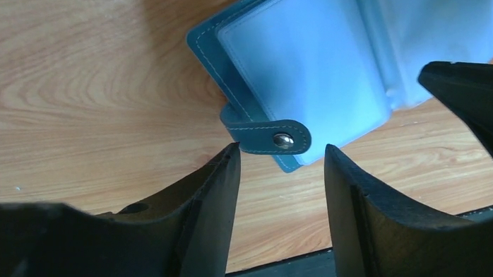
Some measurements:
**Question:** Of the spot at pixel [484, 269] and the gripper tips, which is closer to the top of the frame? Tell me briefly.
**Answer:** The gripper tips are closer to the top edge than the spot at pixel [484, 269].

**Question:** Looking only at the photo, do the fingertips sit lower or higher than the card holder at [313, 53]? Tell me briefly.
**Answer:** In the photo, the fingertips appear lower than the card holder at [313, 53].

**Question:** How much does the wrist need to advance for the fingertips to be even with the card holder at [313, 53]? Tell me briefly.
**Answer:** 3.0 centimeters along the approach axis.

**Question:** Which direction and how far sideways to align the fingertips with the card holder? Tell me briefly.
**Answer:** I'd say 1.5 centimeters right.

